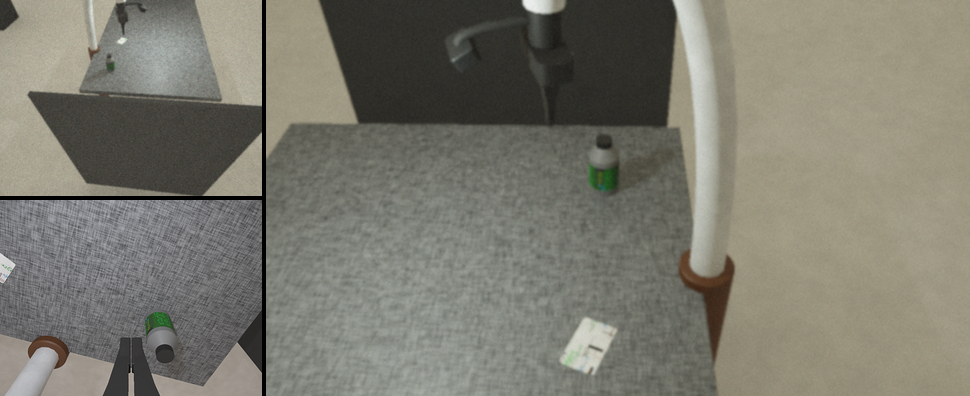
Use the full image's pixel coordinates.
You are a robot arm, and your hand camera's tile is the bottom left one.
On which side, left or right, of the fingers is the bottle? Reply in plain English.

To reach the bottle, the hand has to go right.

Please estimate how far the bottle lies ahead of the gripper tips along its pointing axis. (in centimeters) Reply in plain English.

The remaining forward travel before the fingers are even with the bottle is 11.8 cm.

